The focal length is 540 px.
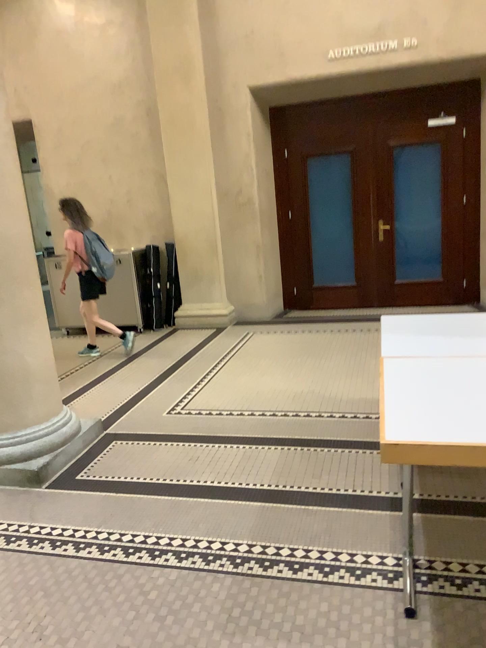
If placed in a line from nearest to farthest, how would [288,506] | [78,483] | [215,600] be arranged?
1. [215,600]
2. [288,506]
3. [78,483]

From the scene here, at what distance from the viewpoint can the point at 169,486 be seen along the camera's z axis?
2920 mm

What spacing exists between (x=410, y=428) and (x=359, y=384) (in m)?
2.51

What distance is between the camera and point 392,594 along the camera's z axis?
2.01 metres

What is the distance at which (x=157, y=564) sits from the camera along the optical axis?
230 cm

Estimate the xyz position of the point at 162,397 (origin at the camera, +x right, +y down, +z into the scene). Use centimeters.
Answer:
(-64, 65, 430)

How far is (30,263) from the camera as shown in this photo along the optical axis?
10.3 ft

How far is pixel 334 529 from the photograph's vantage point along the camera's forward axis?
2.42m

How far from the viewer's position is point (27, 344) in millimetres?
3150

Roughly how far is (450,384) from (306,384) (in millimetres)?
2335

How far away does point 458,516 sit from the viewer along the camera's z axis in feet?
7.93

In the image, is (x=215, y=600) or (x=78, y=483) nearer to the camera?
(x=215, y=600)

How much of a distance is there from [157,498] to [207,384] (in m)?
1.76

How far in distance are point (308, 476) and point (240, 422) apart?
908mm

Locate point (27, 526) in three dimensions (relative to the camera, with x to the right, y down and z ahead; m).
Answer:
(-1.06, 1.03, 2.65)

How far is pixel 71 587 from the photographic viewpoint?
7.22 ft

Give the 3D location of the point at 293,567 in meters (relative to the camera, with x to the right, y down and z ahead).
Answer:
(0.21, 1.03, 2.20)

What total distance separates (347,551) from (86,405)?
2.58 meters

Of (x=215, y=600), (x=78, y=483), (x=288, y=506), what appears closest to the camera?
(x=215, y=600)

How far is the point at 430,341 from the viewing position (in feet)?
8.50

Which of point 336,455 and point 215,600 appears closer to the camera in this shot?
point 215,600

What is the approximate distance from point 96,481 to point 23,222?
1.54 m
